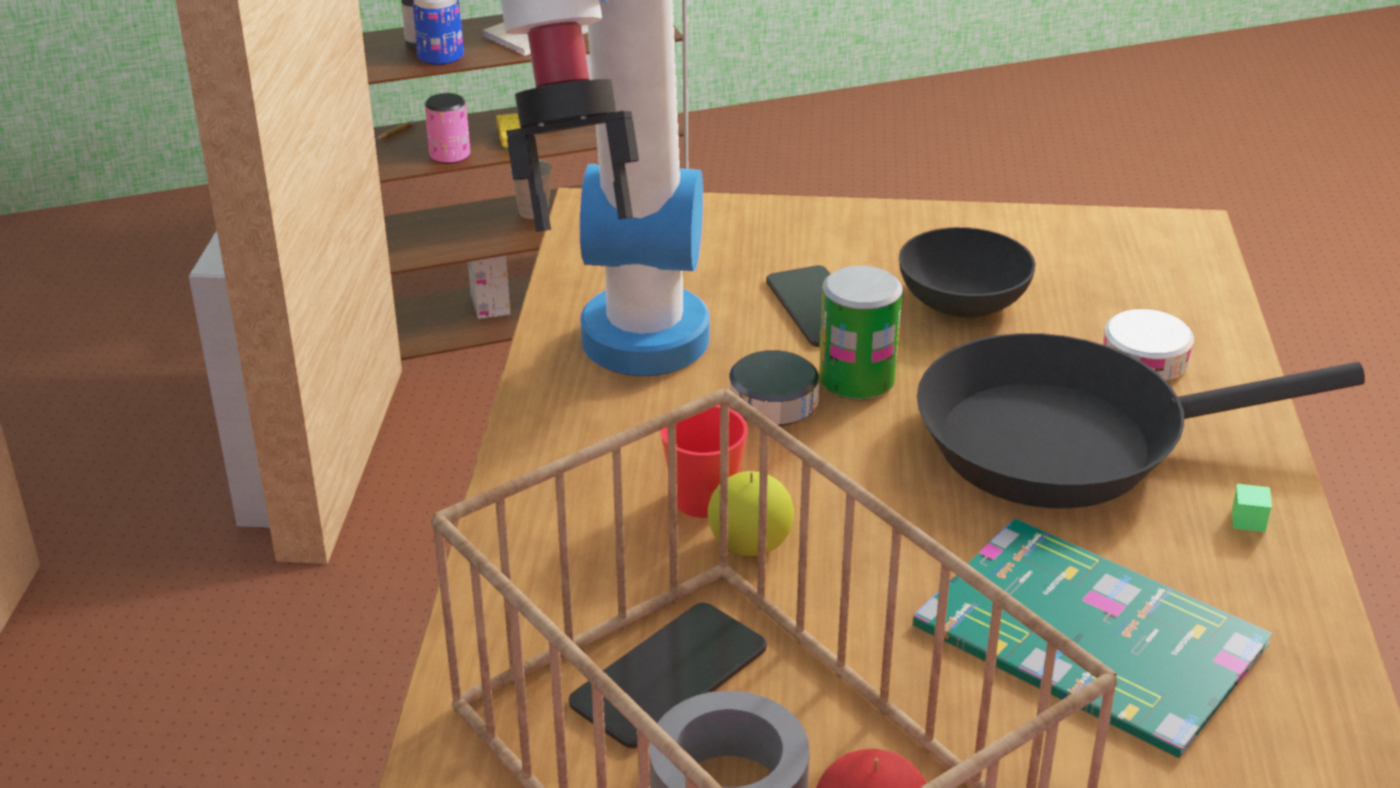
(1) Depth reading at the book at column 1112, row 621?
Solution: It's 1.42 m away.
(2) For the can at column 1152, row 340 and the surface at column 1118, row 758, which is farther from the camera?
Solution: The farther one is the can at column 1152, row 340.
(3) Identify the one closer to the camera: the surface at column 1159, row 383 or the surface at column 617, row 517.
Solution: It looks like the surface at column 617, row 517 is nearer.
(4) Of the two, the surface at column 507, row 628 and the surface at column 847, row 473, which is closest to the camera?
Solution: The surface at column 507, row 628, by the look of it.
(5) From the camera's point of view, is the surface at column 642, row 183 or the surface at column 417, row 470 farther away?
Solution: It's the surface at column 417, row 470.
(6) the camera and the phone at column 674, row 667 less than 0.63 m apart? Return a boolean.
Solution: false
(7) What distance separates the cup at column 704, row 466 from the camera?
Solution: Looks like 1.51 m.
